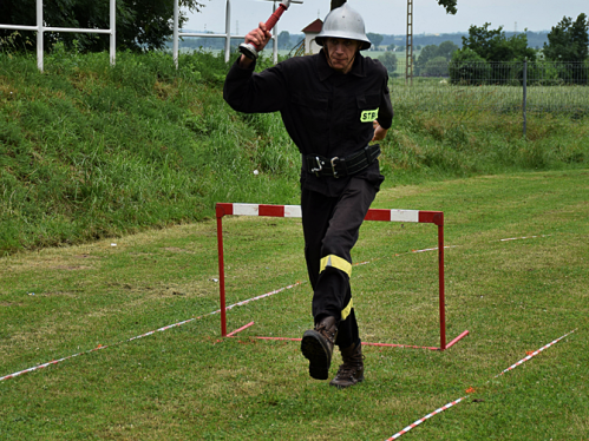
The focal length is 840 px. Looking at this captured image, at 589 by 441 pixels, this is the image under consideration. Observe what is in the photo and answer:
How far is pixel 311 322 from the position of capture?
21.8 ft

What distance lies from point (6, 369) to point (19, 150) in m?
6.16

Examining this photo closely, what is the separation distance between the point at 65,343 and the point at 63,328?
0.45m

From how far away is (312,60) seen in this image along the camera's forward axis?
5.10m

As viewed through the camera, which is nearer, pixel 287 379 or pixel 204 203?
pixel 287 379

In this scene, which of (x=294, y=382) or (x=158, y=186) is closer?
(x=294, y=382)

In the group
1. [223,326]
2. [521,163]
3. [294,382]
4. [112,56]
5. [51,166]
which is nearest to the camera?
[294,382]

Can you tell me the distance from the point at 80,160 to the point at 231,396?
7372mm

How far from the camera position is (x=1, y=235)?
30.7 ft

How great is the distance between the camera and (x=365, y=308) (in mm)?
7075

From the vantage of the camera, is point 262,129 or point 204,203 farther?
point 262,129

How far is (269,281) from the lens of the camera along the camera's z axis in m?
8.19

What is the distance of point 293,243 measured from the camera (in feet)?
33.7

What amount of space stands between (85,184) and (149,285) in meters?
3.61

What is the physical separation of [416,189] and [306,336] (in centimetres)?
1173

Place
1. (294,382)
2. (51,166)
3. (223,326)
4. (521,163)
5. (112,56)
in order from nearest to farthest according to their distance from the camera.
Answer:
(294,382), (223,326), (51,166), (112,56), (521,163)

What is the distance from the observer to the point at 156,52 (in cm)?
1608

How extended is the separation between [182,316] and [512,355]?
266 cm

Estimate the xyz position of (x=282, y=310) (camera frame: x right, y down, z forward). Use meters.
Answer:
(-0.10, 0.75, 7.00)

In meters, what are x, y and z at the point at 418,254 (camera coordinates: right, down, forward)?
(1.38, 0.37, 9.39)

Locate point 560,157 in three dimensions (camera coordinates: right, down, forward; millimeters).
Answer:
(6267, -1495, 19907)

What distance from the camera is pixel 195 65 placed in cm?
1619

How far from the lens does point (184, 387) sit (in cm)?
511
